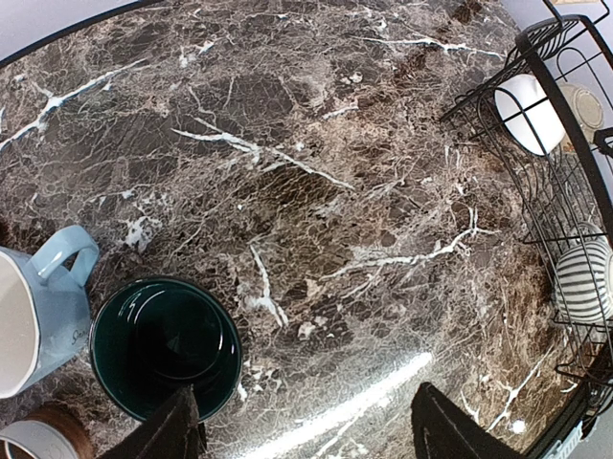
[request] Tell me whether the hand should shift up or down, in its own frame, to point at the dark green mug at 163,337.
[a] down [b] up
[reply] a
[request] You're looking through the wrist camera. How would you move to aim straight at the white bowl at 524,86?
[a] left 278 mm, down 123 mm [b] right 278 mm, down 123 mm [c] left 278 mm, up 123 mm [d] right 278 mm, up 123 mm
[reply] d
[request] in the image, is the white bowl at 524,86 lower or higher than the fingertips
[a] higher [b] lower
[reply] a
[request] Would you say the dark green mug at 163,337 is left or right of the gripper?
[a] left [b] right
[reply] a
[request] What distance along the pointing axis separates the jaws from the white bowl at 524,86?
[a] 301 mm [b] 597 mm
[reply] a
